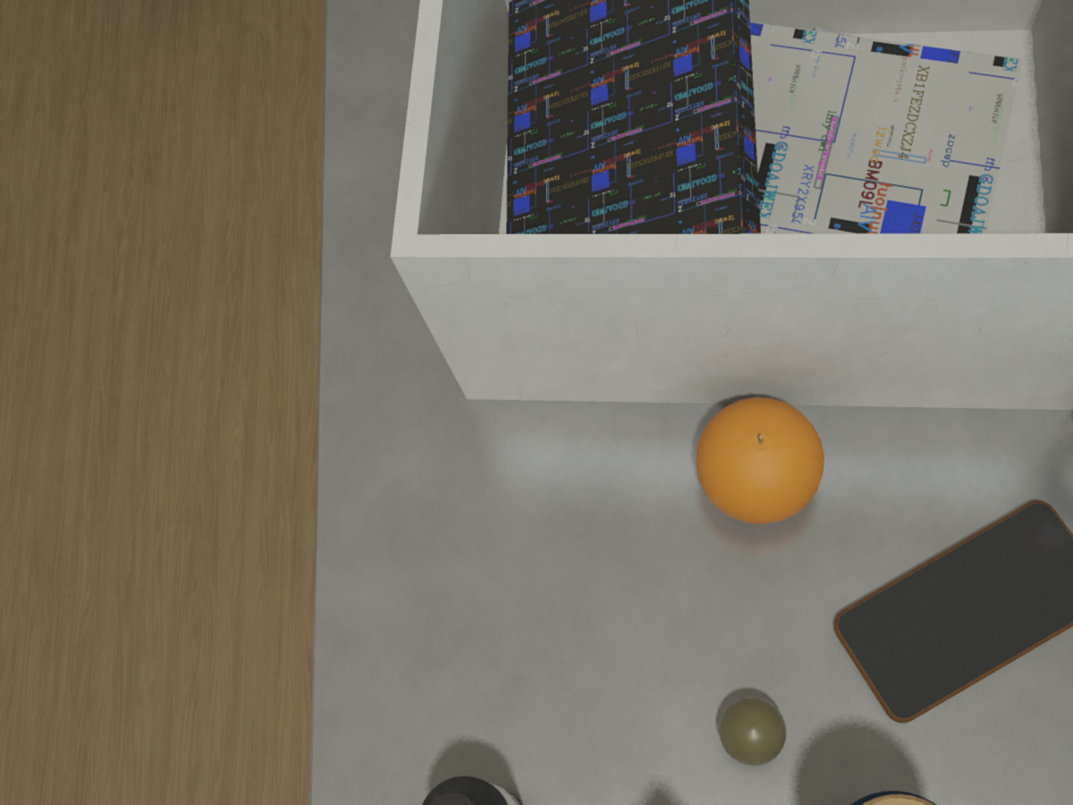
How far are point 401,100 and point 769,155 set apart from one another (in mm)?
319

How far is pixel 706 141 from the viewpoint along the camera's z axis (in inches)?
29.16

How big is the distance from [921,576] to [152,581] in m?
1.170

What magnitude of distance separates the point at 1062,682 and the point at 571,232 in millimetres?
399

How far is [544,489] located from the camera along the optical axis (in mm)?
866

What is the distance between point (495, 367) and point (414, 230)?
161 mm

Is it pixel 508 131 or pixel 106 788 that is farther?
pixel 106 788

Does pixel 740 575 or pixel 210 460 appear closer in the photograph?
pixel 740 575

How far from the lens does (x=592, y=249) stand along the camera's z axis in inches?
26.64

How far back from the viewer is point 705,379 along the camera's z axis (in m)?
0.830

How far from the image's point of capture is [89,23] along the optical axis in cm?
203.3

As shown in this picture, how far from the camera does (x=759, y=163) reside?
79.7cm

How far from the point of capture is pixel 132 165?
1.931 metres

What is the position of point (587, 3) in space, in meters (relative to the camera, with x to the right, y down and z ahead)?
(0.032, -0.251, 0.821)

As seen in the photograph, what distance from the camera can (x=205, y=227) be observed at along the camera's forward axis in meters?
1.877

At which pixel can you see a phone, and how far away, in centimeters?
[963, 613], 79.5 centimeters

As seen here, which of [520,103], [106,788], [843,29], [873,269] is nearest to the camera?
[873,269]

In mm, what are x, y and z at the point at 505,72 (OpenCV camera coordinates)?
(-22, -239, 948)
